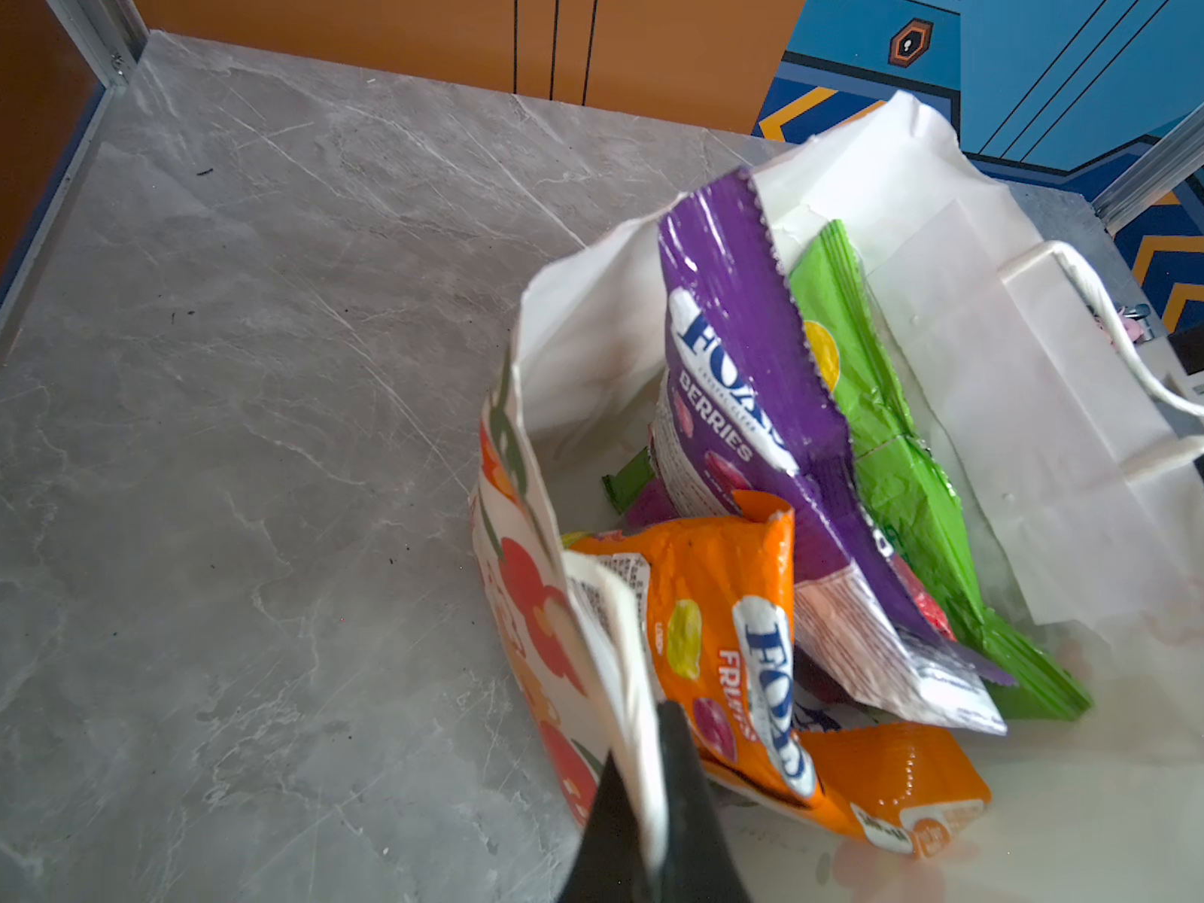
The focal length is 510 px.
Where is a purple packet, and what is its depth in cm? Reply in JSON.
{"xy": [748, 427], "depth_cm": 10.5}
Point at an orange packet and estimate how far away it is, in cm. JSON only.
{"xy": [733, 603], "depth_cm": 10.6}
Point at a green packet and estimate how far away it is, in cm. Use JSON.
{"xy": [908, 497], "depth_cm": 17.3}
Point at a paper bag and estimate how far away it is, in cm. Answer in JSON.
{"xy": [1164, 663], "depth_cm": 13.2}
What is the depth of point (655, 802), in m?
0.069
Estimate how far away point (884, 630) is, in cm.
10.7
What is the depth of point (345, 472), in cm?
33.3
